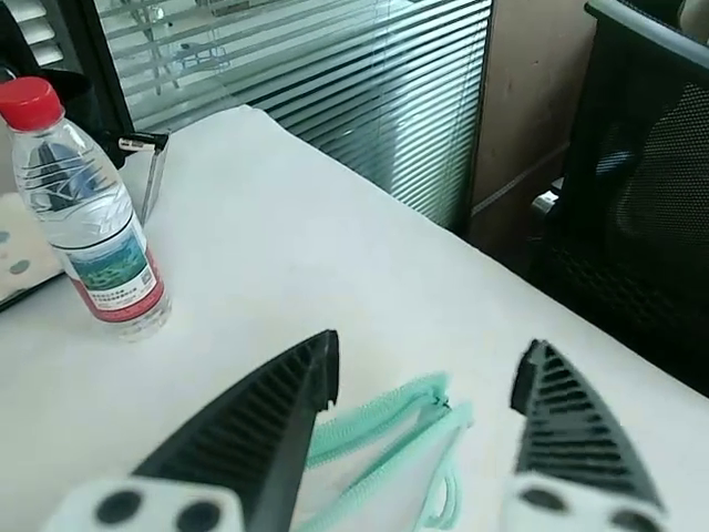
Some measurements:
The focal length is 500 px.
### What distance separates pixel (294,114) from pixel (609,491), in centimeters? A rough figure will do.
79

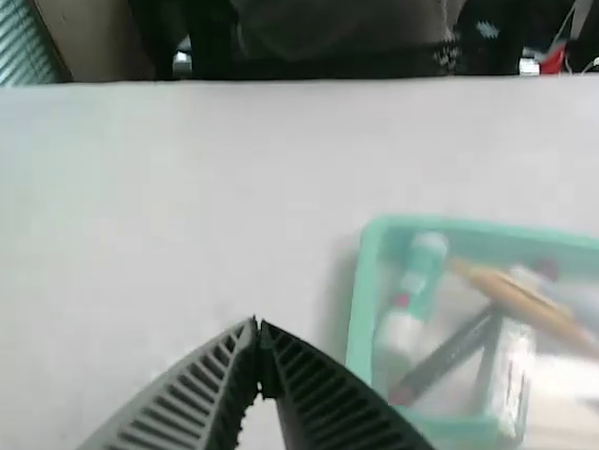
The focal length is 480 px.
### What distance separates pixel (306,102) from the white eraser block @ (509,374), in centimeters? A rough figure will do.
27

